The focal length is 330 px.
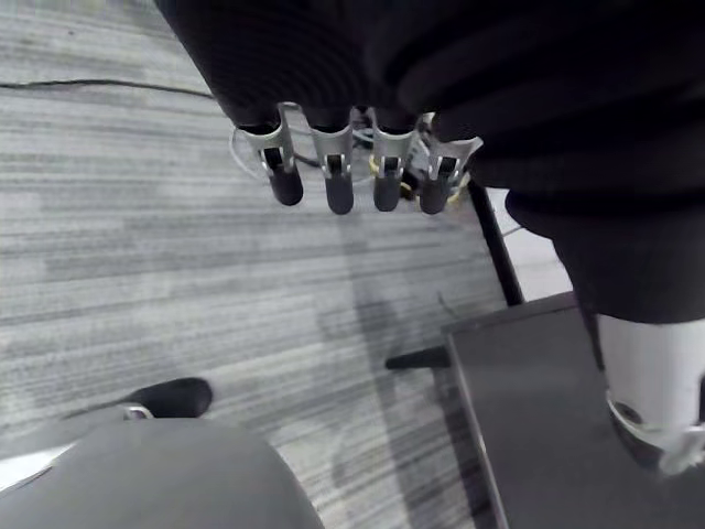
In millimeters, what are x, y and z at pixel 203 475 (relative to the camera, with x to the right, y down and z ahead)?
(-71, 90, 150)

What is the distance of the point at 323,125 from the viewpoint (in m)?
0.147

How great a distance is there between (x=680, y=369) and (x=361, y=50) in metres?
0.112

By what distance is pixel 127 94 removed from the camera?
24.72 inches

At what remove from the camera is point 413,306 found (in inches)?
31.13

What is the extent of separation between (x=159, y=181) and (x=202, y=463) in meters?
0.598

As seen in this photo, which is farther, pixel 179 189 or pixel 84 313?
pixel 179 189

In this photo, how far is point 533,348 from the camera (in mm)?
417

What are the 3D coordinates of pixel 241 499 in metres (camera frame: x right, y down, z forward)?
(-0.049, 0.091, 0.136)

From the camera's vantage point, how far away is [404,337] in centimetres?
75.5

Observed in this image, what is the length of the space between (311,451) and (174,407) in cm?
24.2

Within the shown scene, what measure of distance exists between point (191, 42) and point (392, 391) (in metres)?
0.707

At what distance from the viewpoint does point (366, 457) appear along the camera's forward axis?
2.101 ft

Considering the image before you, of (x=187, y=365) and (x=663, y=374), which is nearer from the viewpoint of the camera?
(x=663, y=374)

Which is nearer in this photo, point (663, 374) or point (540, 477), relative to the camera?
point (663, 374)

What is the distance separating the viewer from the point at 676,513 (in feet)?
1.046

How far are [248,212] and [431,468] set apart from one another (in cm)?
64.5

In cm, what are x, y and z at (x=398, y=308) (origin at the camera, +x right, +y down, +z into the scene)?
(8.3, 7.6, 76.9)

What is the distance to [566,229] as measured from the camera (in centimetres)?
6.6

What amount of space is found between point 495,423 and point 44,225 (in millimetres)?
730

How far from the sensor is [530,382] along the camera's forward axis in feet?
1.376

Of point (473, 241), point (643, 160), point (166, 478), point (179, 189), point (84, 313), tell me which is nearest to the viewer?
point (643, 160)

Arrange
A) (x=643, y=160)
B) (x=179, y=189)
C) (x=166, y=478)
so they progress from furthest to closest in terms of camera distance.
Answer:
(x=179, y=189)
(x=166, y=478)
(x=643, y=160)
